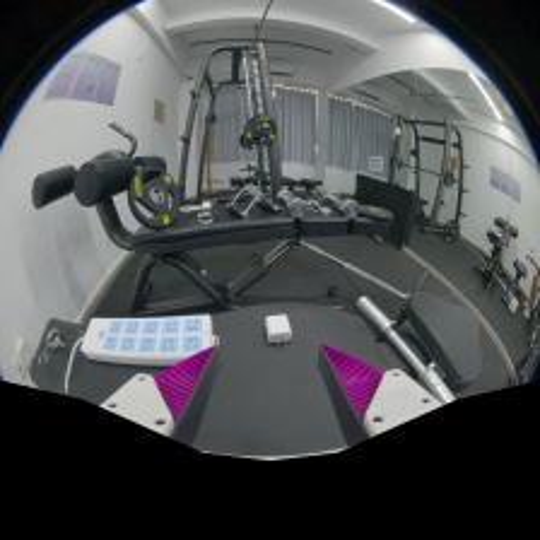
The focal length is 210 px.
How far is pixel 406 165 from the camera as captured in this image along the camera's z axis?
3.48 metres

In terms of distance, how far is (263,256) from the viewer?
1001 millimetres

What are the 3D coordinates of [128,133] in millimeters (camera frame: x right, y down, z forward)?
(-578, -554, 565)

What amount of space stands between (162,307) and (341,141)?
4815 mm

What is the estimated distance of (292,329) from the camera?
411 millimetres

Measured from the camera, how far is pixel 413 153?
11.516 ft

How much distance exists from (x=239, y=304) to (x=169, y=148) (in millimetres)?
2980

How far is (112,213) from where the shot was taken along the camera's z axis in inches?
28.37

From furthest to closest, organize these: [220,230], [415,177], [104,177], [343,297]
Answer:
1. [415,177]
2. [343,297]
3. [220,230]
4. [104,177]

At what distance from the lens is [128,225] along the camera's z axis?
1.64m

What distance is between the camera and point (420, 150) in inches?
136.42

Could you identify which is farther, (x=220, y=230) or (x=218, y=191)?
(x=218, y=191)

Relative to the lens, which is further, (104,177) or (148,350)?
(104,177)

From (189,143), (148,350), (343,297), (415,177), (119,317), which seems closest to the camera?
(148,350)

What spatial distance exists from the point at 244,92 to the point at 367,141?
304.5 cm

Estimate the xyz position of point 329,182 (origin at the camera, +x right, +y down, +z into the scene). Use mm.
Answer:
(1360, -2022, 4474)

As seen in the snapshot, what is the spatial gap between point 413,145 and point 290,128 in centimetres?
303.0

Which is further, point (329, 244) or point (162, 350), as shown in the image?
point (329, 244)

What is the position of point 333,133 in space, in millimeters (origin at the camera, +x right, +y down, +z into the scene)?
(1424, -3038, 3862)

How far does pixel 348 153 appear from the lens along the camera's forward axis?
13.599ft

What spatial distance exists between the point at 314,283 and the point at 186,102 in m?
3.73

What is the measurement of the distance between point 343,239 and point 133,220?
2.25 metres

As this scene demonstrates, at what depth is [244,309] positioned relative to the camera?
452 millimetres
